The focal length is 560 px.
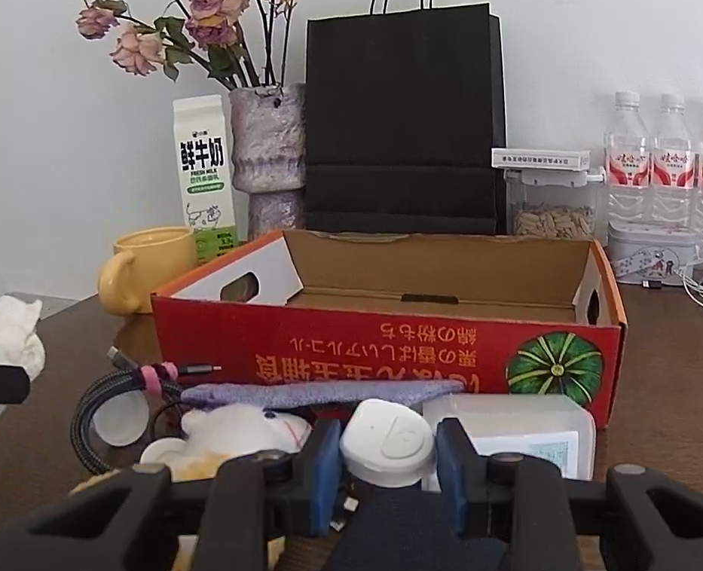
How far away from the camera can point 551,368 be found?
318 millimetres

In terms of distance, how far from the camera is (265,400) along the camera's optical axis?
0.288 meters

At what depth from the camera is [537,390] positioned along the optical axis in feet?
1.067

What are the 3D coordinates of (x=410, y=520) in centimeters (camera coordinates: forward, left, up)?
(22.3, -2.4, -10.0)

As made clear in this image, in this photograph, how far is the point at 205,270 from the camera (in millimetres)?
472

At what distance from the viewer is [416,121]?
674 millimetres

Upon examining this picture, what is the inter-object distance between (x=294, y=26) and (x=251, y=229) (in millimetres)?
324

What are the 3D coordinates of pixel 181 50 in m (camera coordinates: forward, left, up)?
(0.722, 0.244, 0.332)

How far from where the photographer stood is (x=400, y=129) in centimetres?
68.5

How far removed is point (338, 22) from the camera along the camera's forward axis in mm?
684

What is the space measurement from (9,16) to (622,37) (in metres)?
1.298

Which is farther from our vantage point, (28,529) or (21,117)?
(21,117)

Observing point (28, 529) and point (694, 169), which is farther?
point (694, 169)

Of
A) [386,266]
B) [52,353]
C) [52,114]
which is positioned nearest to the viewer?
[52,353]

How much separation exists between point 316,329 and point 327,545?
149 mm

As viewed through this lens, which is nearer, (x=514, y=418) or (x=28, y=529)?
(x=28, y=529)

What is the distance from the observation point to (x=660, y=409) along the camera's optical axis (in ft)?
1.103

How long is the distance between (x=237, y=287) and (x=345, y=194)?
0.881 feet

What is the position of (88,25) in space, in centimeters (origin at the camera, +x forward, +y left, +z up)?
(72.3, 40.6, 39.6)

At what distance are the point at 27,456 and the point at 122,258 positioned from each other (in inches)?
10.60

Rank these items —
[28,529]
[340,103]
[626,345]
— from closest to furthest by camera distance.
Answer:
[28,529] → [626,345] → [340,103]

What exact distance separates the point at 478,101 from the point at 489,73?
37mm

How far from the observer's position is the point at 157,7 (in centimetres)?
89.2
